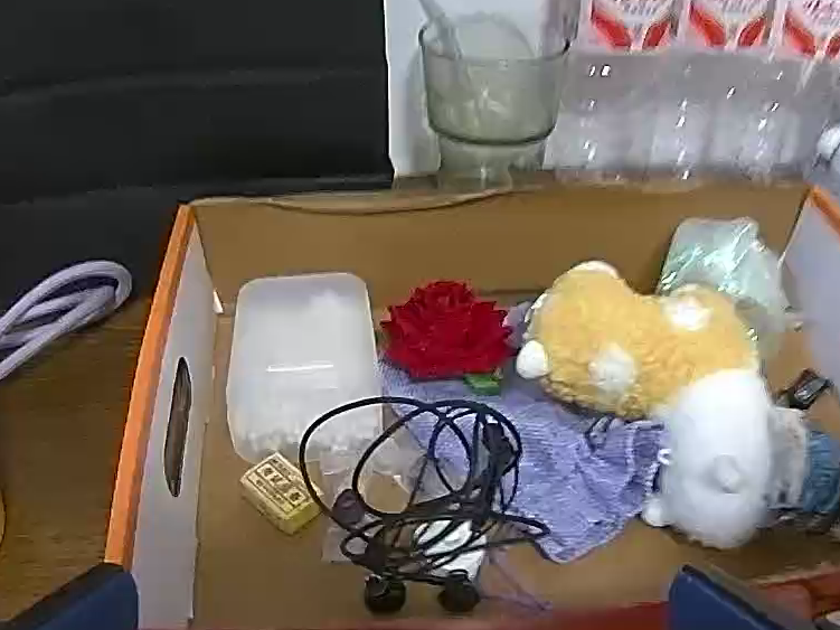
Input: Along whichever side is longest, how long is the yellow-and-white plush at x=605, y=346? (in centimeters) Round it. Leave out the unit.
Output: 9
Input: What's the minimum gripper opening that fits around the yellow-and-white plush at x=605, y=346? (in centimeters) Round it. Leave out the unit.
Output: 5
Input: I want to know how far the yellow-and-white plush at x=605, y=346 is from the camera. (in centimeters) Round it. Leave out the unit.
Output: 33
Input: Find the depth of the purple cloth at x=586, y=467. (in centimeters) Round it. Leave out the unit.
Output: 33
